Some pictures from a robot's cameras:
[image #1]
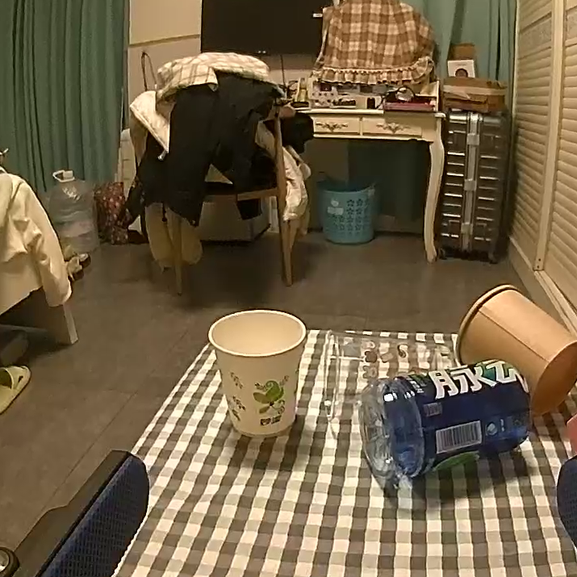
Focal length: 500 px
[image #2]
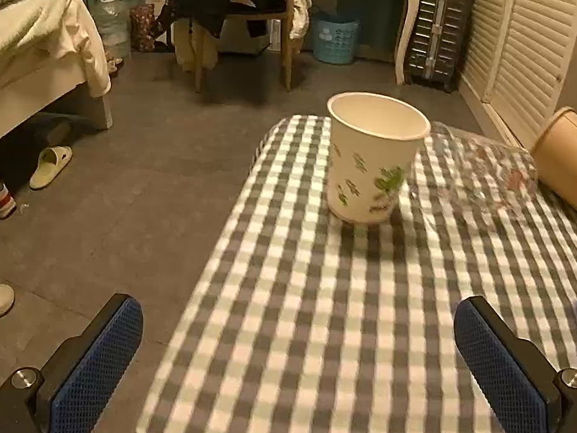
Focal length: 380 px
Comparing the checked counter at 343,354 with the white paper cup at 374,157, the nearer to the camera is the checked counter.
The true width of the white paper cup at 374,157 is 59 mm.
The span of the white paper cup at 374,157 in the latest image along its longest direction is 98 mm.
